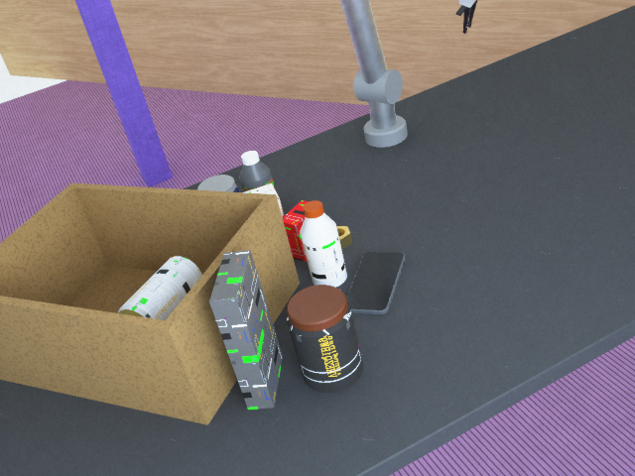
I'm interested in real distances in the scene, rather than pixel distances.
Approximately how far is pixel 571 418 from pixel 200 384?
1396 mm

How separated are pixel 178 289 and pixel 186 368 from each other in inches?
6.66

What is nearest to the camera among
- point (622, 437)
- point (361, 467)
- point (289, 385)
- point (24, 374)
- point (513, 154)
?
point (361, 467)

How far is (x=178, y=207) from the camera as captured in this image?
1.174 metres

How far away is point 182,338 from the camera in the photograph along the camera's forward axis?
2.968 ft

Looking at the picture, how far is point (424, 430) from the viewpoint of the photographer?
2.935 feet

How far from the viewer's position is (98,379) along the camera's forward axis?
1.015 metres

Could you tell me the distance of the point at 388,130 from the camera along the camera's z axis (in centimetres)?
149.0

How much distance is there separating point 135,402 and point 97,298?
0.302 m

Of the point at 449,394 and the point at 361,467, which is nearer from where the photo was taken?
the point at 361,467

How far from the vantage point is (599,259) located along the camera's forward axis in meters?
1.091

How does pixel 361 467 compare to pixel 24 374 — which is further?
pixel 24 374

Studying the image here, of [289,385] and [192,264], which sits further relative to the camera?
[192,264]

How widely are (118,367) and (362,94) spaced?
2.490 feet

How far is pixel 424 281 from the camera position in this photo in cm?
113.0

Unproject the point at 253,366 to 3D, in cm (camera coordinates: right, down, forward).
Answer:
(-8.1, 16.3, 93.2)

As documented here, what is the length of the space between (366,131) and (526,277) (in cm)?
54.5

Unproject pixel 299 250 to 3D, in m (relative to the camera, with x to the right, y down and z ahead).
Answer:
(-0.031, 0.021, 1.223)

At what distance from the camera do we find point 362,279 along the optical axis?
1.150m

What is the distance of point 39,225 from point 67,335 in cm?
28.3

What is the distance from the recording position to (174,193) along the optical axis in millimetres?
1159

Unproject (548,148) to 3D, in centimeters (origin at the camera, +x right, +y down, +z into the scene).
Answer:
(43.3, -16.8, 137.9)

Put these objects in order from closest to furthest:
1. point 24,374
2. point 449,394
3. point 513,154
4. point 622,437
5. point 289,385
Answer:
1. point 449,394
2. point 289,385
3. point 24,374
4. point 513,154
5. point 622,437
